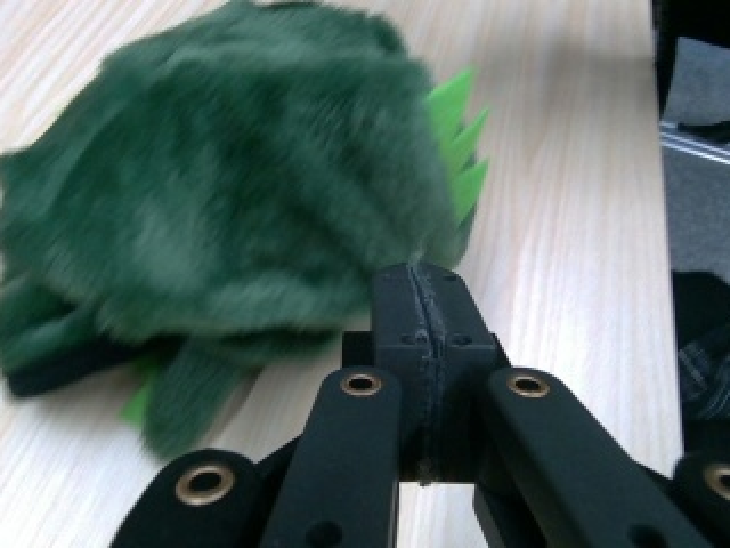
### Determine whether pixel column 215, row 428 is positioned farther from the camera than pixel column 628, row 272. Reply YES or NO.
NO

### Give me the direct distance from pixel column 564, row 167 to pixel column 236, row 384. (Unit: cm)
18cm

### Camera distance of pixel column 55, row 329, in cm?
15cm

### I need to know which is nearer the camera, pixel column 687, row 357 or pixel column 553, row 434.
pixel column 553, row 434

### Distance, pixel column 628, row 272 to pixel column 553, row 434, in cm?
18cm

